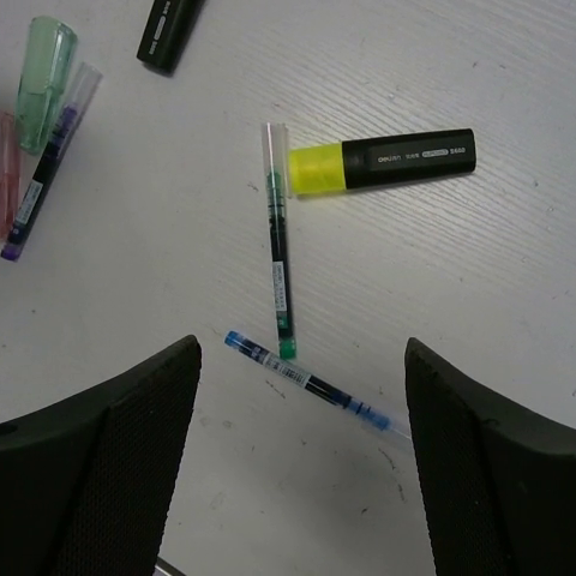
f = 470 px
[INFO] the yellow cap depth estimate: 26.8 cm
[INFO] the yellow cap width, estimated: 3.1 cm
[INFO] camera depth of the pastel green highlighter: 29.9 cm
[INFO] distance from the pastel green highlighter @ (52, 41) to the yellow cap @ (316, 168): 19.6 cm
